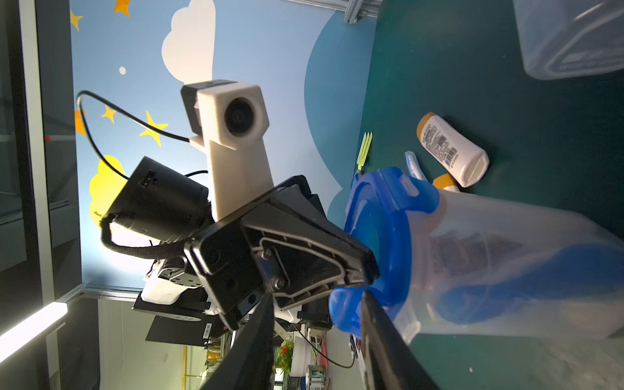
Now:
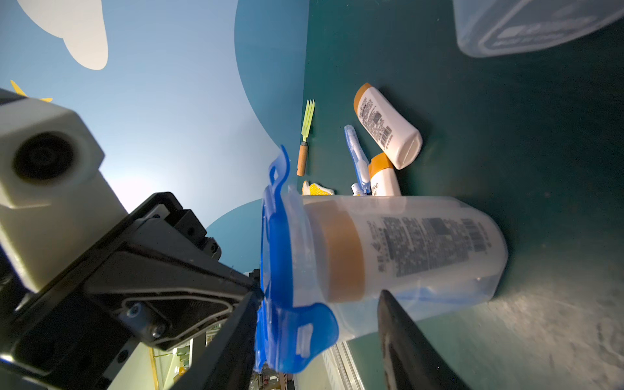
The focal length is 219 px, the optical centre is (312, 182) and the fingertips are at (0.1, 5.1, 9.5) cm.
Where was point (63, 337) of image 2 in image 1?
[223, 252]
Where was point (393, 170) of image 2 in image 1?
[458, 188]
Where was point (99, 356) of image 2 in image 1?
[239, 286]
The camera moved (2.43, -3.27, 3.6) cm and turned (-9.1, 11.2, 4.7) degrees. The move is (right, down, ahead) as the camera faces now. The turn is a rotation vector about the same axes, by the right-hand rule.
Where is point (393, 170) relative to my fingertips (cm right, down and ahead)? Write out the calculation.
In image 1: (458, 188)
Lens distortion: small
With the camera's turn undone = (458, 188) rotated by (9.1, -11.2, -4.7) degrees = (403, 145)
Shift in y = 145 - 170 = -25 px
Pixels from centre = 145 - 182 = -37 px
Depth = (focal length · move down - pixels from centre · move ahead) / shift = (219 · (-3.27) - (-37) · 3.6) / (-25) = (-716.13 - (-133.2)) / (-25) = -582.93 / (-25) = 23.3 cm
Right of the camera = (x - centre x) · depth / focal length = (393 - 312) · 23.3 / 219 = 8.6 cm
Down from the camera = (y - centre y) · depth / focal length = (170 - 182) · 23.3 / 219 = -1.3 cm
From the fingertips = (right, down, depth) - fingertips = (8.6, -1.3, 23.3) - (0.1, 5.1, 9.5) = (8.5, -6.4, 13.8) cm
Between the fingers? no
